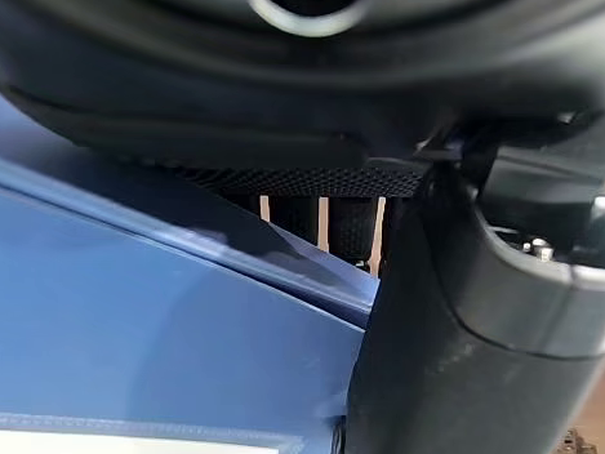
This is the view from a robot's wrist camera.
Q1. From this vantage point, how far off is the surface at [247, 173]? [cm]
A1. Approx. 10 cm

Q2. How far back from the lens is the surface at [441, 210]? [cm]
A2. Approx. 6 cm

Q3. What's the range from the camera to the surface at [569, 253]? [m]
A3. Approx. 0.06 m

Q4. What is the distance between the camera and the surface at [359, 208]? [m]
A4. Approx. 0.13 m

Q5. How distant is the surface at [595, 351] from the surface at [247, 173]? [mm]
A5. Approx. 80 mm

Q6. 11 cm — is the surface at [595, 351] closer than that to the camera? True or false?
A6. True

